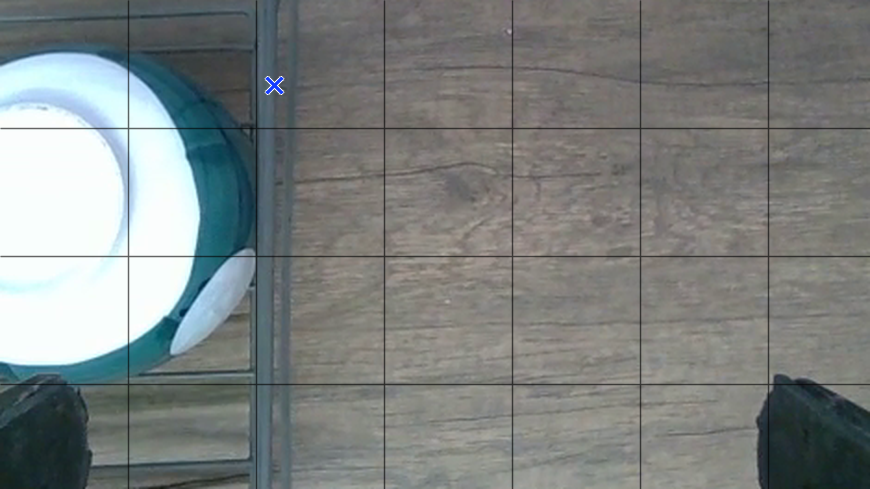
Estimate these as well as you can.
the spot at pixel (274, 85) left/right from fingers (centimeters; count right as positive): -6.0
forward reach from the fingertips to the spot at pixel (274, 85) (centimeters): 20.8
